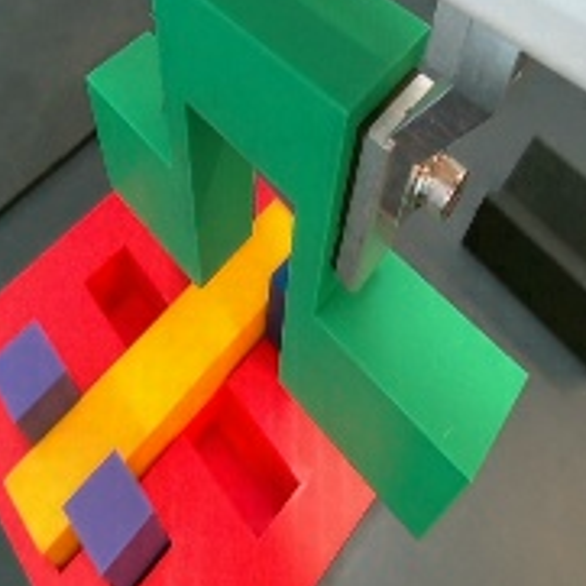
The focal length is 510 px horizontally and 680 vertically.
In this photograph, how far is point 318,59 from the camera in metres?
0.110

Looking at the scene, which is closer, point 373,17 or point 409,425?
point 373,17

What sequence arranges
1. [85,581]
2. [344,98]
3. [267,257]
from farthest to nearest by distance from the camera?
[267,257], [85,581], [344,98]

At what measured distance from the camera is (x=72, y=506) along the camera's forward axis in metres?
0.217

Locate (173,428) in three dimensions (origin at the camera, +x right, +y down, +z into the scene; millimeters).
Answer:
(-68, 58, 284)

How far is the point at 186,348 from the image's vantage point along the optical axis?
0.923ft

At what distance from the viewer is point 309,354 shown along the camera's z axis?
16.3 centimetres

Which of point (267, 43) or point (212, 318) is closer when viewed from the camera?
point (267, 43)

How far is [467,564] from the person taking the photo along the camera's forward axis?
335 millimetres

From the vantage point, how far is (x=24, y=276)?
316mm

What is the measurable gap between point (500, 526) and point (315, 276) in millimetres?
271

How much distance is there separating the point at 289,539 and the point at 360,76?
21.5cm

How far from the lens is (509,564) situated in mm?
338

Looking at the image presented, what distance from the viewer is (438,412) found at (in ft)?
0.461

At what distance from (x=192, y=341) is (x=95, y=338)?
70 millimetres

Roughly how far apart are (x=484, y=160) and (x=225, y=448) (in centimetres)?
30.0

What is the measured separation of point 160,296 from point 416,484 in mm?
215

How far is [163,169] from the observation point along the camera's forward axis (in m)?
0.175

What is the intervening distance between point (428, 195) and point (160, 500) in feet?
0.711

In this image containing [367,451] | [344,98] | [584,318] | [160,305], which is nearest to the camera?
[344,98]

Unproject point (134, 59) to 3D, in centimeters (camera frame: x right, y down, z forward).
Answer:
(-6.3, -7.0, 19.3)

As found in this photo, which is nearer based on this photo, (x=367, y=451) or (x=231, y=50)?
(x=231, y=50)

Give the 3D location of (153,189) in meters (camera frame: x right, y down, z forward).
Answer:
(-0.053, -0.030, 0.189)
